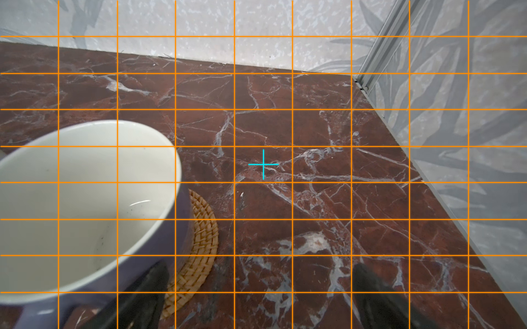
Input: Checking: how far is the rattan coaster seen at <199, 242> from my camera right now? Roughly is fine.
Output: approx. 16 centimeters
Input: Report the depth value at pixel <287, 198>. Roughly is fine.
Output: approx. 21 centimeters
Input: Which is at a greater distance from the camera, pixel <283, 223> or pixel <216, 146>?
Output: pixel <216, 146>
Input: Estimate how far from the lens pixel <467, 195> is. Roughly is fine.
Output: approx. 26 centimeters
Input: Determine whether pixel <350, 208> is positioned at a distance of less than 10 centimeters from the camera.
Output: nope
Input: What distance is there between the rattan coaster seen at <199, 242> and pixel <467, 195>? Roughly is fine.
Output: approx. 37 centimeters
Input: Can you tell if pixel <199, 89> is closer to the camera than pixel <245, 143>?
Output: nope
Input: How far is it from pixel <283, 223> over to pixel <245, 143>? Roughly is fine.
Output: approx. 11 centimeters
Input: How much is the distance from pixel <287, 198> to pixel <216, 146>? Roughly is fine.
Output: approx. 11 centimeters
